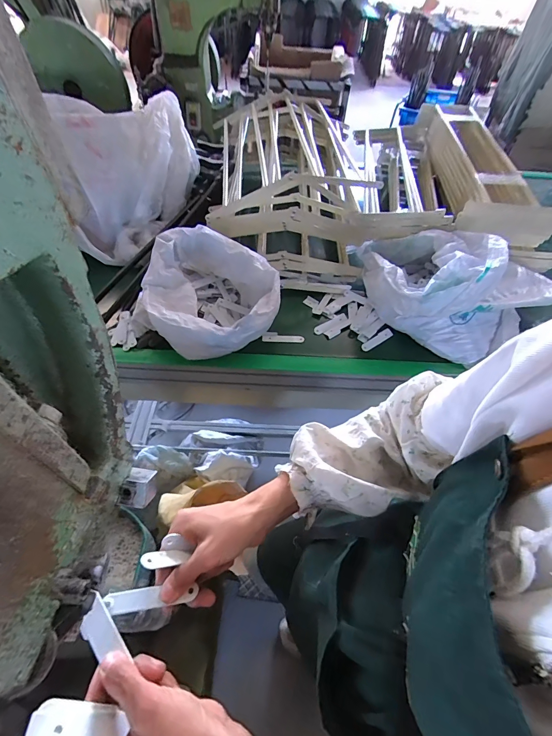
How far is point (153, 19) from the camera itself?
147.3 centimetres

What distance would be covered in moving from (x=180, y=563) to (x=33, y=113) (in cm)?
33.9

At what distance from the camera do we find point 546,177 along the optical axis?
4.391ft

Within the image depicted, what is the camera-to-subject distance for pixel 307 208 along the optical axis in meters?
0.894

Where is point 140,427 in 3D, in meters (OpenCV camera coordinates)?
(-0.568, 0.248, 1.423)

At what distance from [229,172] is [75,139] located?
1.286 ft

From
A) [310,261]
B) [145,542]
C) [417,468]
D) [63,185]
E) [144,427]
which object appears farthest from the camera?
[144,427]

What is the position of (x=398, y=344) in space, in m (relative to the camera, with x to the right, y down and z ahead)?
(0.295, -0.055, 0.815)

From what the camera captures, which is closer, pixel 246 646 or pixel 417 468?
pixel 417 468

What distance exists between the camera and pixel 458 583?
0.191 metres

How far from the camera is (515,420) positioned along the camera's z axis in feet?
0.685

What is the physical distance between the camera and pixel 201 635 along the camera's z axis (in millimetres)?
1024

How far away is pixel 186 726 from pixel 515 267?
0.987m

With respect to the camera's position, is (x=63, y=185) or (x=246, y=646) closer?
(x=63, y=185)

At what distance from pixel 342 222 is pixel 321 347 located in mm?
343

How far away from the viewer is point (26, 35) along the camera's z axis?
1.414m

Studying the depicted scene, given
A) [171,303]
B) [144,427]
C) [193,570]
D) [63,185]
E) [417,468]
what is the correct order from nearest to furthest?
1. [63,185]
2. [193,570]
3. [417,468]
4. [171,303]
5. [144,427]

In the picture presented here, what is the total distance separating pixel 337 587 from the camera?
0.424 m

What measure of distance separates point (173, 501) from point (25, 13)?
2074 millimetres

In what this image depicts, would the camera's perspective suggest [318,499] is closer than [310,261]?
Yes

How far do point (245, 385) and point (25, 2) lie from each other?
190.5 cm

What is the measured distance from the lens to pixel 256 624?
1.082 metres

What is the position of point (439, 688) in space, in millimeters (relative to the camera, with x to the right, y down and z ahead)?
(93, 183, 194)
